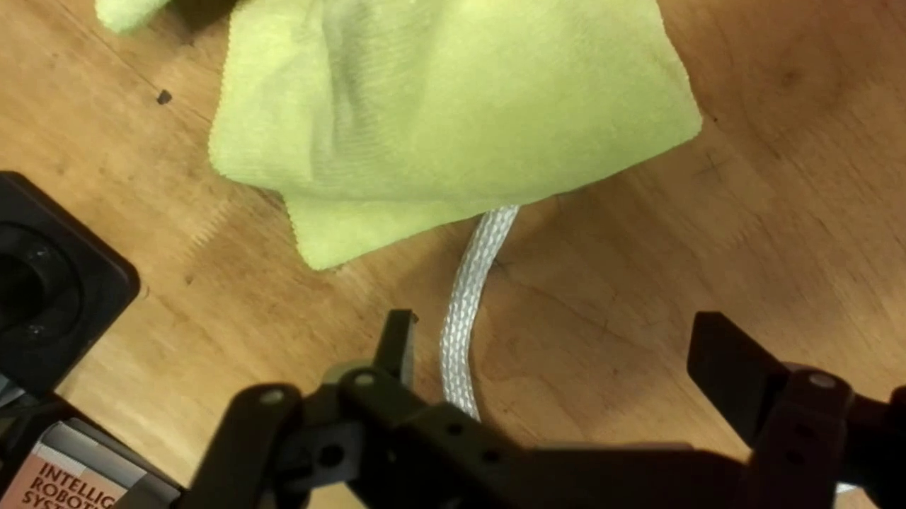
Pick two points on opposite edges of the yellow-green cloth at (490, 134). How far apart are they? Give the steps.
Physical size ≈ 15.7 cm
Endpoints: (211, 134), (694, 134)
Size in pixels = 694 − 211 = 483 px
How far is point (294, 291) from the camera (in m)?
0.235
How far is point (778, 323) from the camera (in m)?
0.234
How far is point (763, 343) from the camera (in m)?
0.237
